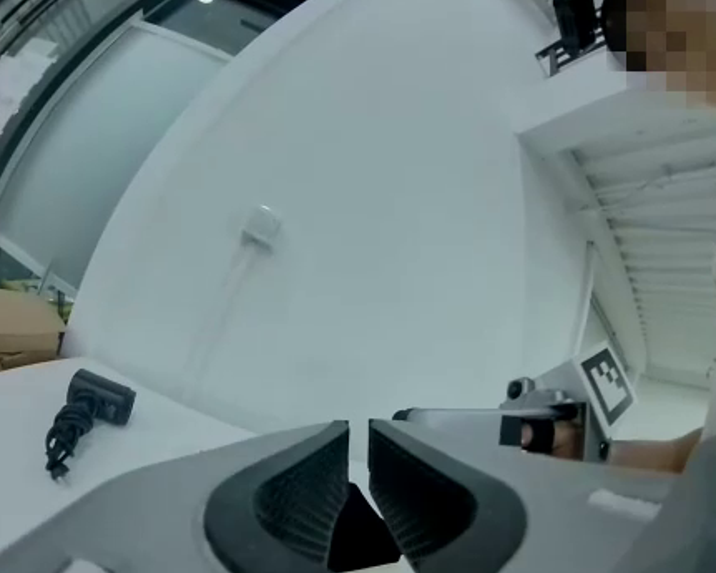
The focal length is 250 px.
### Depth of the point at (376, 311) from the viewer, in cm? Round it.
79

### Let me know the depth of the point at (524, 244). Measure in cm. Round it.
115

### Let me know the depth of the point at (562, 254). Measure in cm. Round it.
136

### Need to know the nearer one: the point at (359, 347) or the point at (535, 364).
point at (359, 347)

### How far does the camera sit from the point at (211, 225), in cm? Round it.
61

